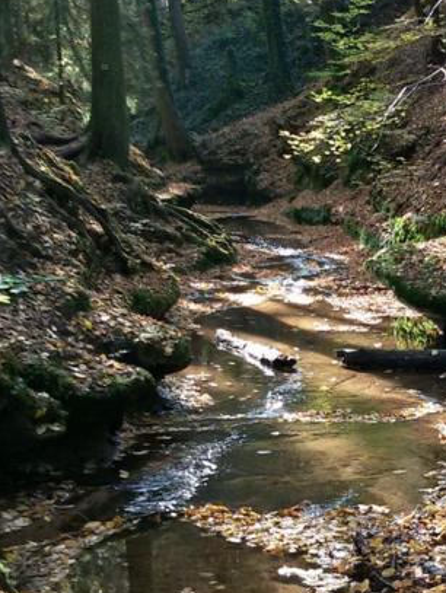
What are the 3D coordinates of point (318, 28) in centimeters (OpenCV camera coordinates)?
(298, -831, 2760)

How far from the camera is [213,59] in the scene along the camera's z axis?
39.1 meters

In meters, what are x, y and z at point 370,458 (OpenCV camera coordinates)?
(1.45, 1.59, 8.61)

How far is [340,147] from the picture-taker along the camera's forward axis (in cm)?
1422

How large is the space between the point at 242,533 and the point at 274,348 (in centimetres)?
572

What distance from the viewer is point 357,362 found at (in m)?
11.8

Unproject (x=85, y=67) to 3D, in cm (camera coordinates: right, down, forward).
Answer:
(-398, -672, 2696)

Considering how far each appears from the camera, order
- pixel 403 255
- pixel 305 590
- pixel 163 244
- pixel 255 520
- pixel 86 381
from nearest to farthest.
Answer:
1. pixel 305 590
2. pixel 255 520
3. pixel 86 381
4. pixel 403 255
5. pixel 163 244

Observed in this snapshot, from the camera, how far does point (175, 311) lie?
1508 cm

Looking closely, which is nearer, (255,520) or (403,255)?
(255,520)

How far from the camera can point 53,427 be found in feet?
27.0

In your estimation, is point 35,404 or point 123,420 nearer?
point 35,404

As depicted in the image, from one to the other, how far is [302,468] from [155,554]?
80.7 inches

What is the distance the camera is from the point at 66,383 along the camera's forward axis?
8.60 metres

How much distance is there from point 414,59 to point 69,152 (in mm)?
11299

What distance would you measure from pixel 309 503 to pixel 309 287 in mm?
9470

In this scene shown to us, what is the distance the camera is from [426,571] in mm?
6125

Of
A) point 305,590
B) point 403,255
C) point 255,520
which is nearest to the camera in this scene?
point 305,590

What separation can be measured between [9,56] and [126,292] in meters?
12.3

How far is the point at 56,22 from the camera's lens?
24.2m

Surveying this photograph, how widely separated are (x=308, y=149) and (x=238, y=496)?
32.8 ft

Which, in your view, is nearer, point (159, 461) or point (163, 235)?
point (159, 461)

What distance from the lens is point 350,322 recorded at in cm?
1429
